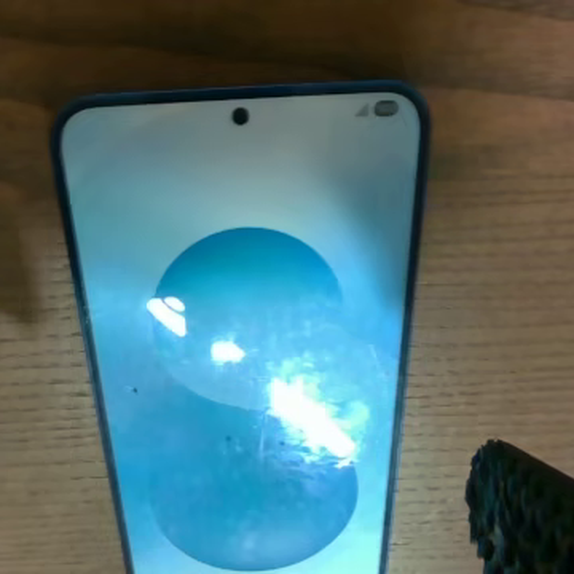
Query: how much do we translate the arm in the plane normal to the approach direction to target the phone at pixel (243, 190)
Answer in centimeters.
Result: 0.4 cm to the right; 4.3 cm up
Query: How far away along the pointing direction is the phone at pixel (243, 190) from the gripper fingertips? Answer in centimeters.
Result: around 3.3 cm
